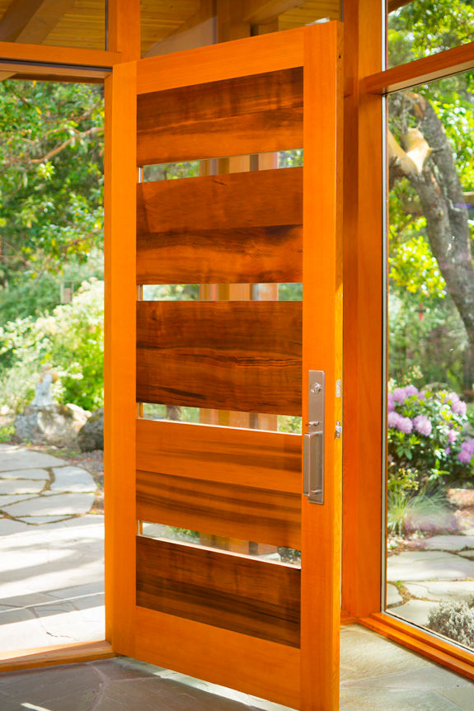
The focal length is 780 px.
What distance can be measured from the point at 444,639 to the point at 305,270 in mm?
1721

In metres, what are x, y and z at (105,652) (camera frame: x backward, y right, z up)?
(-3.21, -0.54, -1.22)

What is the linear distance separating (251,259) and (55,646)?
71.6 inches

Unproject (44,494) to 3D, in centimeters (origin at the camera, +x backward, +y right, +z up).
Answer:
(-634, -156, -113)

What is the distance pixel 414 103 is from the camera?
340 centimetres

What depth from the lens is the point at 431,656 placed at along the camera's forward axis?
319 centimetres

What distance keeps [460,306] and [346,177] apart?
80cm

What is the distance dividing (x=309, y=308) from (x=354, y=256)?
3.05 feet

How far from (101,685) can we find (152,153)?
6.70 ft

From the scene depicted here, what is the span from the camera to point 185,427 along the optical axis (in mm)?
2988

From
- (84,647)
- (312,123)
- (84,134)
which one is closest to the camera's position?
(312,123)

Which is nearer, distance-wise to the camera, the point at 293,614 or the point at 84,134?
the point at 293,614

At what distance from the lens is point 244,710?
9.11 feet

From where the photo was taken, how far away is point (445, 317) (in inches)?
130

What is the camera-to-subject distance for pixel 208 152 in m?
2.92

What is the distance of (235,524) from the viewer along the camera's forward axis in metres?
2.88

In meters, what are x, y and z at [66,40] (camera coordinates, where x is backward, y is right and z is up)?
(-3.08, -0.67, 1.23)

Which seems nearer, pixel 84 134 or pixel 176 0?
pixel 176 0

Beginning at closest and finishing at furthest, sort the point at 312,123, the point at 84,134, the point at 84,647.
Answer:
the point at 312,123
the point at 84,647
the point at 84,134

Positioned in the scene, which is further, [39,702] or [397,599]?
[397,599]

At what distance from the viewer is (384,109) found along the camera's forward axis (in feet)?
11.6

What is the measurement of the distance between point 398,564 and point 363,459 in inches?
19.9

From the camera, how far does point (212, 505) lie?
2.93 metres
